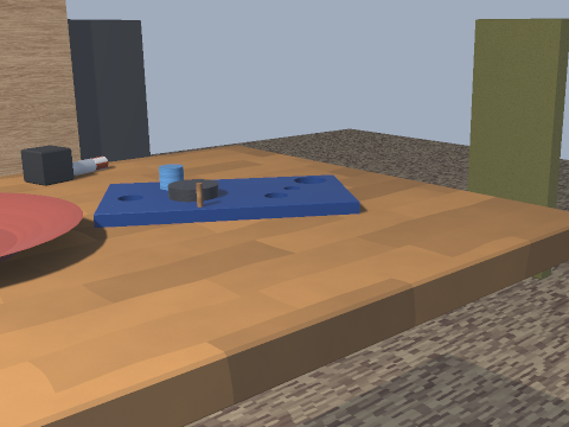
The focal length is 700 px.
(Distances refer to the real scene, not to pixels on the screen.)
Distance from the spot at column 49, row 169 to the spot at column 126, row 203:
0.163 m
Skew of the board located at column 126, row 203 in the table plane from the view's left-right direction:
7 degrees
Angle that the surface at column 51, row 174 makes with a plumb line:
0 degrees
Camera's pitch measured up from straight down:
75 degrees
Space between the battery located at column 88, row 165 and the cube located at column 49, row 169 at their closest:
0.006 m
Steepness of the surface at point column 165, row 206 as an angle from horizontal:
2 degrees
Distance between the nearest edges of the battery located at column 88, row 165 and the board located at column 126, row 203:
0.103 m
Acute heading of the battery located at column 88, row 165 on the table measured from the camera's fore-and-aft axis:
33 degrees
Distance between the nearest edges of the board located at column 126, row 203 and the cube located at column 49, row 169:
0.085 m
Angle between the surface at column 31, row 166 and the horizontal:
90 degrees
